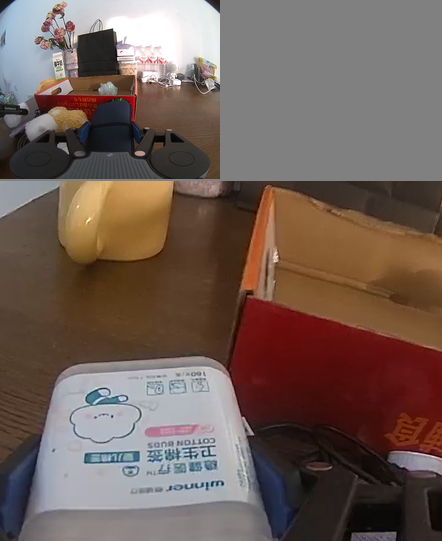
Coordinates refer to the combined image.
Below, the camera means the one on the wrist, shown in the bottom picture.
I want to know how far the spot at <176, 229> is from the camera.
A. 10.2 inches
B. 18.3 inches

B

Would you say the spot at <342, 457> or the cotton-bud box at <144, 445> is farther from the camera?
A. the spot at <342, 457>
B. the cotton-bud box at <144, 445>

A

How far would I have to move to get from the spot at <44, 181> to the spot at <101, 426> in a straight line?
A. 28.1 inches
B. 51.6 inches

A

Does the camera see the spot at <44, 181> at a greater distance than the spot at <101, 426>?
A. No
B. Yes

B

